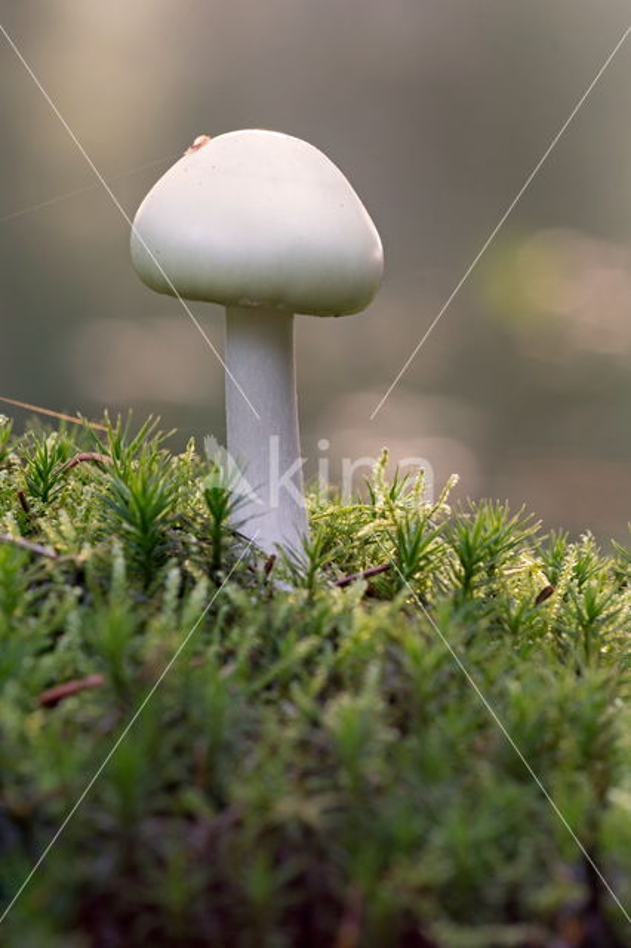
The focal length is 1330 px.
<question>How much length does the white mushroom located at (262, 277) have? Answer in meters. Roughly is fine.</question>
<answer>approximately 0.10 meters</answer>
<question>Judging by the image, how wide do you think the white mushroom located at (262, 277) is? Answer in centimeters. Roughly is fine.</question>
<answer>approximately 6 centimeters</answer>
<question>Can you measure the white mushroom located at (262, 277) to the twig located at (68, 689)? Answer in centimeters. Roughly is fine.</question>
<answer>approximately 12 centimeters</answer>
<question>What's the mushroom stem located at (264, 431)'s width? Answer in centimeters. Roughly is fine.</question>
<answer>approximately 2 centimeters</answer>
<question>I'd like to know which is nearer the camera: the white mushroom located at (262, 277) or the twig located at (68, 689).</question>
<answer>the twig</answer>
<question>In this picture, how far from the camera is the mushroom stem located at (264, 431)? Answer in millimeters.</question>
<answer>approximately 363 millimeters</answer>
